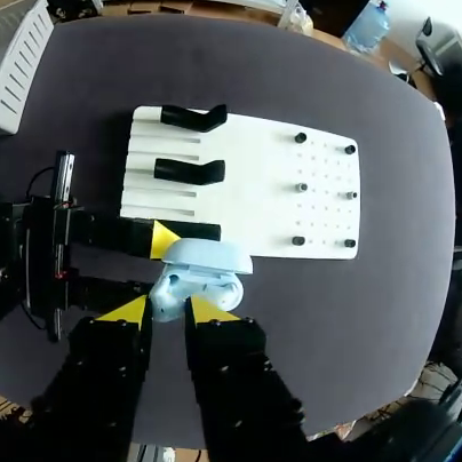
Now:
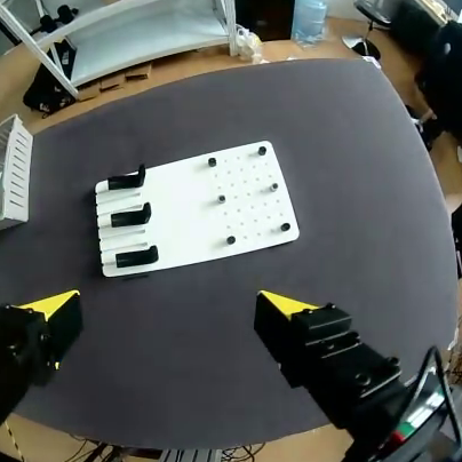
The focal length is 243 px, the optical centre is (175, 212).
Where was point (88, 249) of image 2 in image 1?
[96, 196]
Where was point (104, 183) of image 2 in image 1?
[153, 110]
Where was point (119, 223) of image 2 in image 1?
[164, 174]
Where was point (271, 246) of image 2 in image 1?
[329, 259]
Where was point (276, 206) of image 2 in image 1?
[347, 216]
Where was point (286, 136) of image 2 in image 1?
[369, 144]
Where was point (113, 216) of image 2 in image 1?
[159, 162]
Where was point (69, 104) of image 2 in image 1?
[89, 16]
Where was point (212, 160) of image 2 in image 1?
[301, 135]
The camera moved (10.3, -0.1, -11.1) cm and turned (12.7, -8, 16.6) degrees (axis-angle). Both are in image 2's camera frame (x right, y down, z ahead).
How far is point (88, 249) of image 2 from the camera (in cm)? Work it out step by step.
Same point in image 1: (96, 196)
Lens distortion: too large to triangulate
Depth ≈ 38.0 cm
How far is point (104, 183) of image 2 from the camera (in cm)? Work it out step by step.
Same point in image 1: (153, 110)
Lens distortion: too large to triangulate
Depth ≈ 39.5 cm
